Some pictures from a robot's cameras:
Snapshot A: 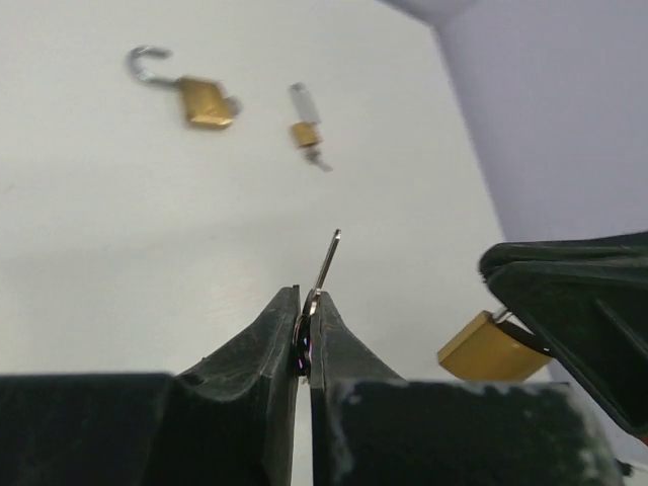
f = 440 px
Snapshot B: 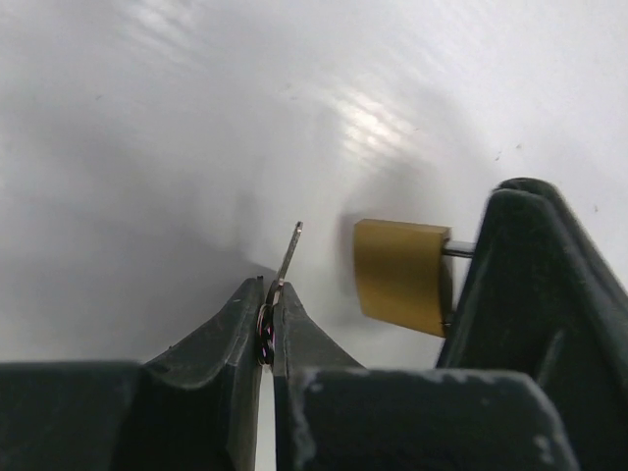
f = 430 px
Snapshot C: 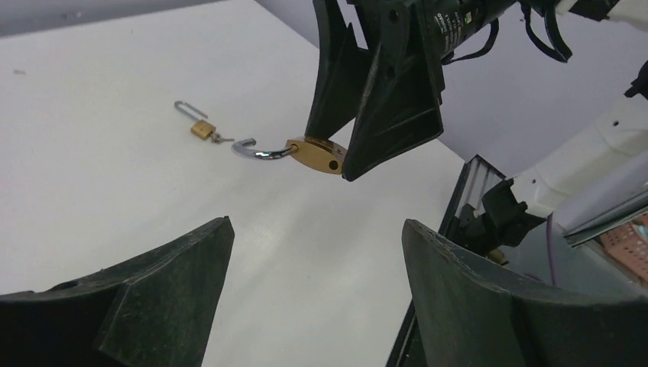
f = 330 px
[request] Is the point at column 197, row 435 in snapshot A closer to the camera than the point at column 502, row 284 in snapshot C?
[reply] yes
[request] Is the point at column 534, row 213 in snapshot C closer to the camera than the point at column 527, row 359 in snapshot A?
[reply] no
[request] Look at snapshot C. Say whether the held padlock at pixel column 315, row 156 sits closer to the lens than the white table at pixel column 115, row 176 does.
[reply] yes
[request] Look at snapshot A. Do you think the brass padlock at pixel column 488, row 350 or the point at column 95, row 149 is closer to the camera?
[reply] the brass padlock at pixel column 488, row 350
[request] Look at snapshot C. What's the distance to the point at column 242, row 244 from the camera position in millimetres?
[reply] 435 mm
